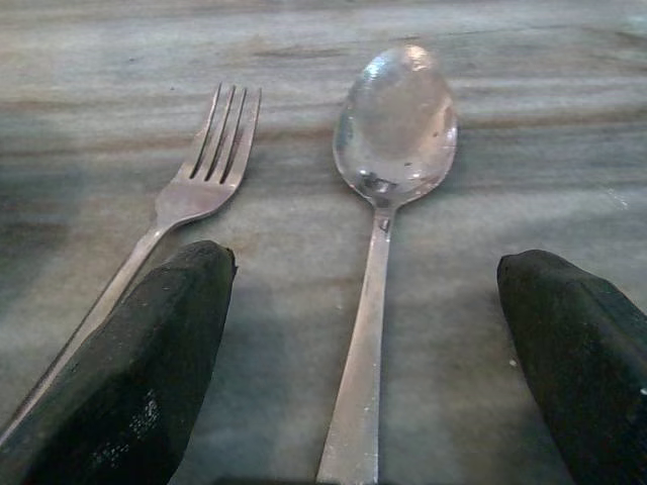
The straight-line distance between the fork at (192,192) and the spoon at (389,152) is 2.5 inches.
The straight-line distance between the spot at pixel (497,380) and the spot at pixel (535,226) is 2.0 inches.
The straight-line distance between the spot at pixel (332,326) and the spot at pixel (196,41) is 6.9 inches.
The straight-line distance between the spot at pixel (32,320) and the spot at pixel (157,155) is 2.6 inches.
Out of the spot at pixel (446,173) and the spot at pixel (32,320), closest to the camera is the spot at pixel (32,320).
